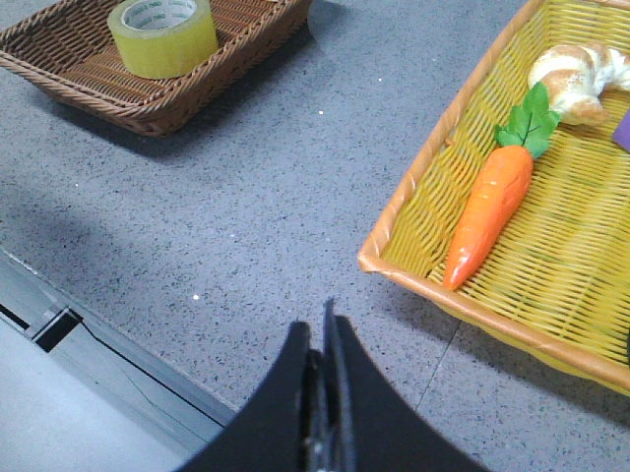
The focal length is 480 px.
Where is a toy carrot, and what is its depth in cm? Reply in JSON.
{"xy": [504, 179], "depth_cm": 37.1}
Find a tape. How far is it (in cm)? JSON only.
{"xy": [162, 36], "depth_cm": 50.1}
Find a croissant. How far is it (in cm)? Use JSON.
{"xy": [576, 73], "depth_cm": 42.3}
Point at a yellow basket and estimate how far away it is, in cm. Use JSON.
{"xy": [549, 290], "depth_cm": 34.7}
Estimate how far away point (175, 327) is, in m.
0.35
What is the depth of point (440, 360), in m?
0.33
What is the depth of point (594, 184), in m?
0.41
